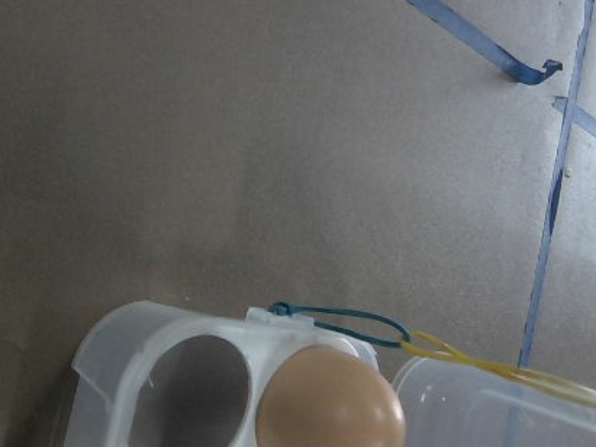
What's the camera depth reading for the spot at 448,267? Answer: 32.8 cm
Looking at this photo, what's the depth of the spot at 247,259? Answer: 24.1 cm
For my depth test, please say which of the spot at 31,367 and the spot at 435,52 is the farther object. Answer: The spot at 435,52
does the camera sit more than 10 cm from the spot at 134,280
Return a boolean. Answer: True
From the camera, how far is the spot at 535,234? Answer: 38.6 cm
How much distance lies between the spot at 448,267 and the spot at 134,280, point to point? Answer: 17.1 cm
